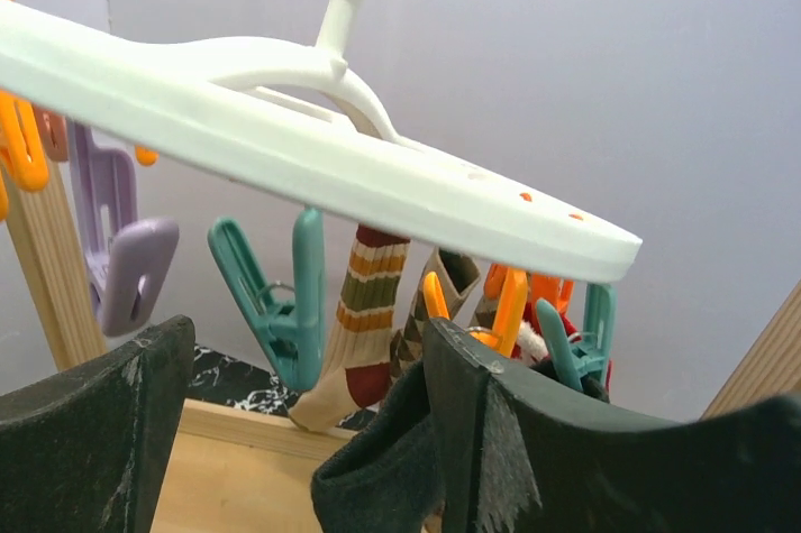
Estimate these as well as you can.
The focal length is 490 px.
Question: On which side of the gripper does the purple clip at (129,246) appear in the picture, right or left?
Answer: left

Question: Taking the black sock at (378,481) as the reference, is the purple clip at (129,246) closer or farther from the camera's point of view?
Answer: closer

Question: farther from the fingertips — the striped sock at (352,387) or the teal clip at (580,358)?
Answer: striped sock

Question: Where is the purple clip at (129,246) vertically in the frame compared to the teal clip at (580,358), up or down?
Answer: up

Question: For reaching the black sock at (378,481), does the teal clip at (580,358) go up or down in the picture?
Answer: down

